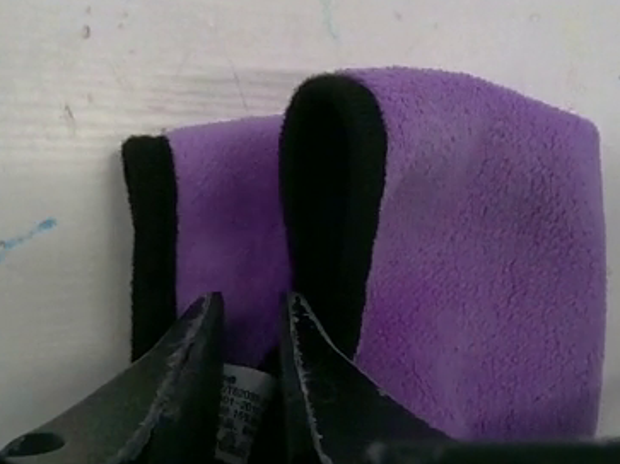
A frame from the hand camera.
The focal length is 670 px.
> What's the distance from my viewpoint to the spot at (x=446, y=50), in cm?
About 21 cm.
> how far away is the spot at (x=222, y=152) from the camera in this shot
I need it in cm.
About 16 cm.
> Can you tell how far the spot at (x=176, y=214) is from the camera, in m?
About 0.16 m.
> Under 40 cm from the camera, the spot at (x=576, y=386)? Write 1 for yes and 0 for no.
1
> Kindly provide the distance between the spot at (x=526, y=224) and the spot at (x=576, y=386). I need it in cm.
About 5 cm.
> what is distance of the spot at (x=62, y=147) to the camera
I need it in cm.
About 16 cm.
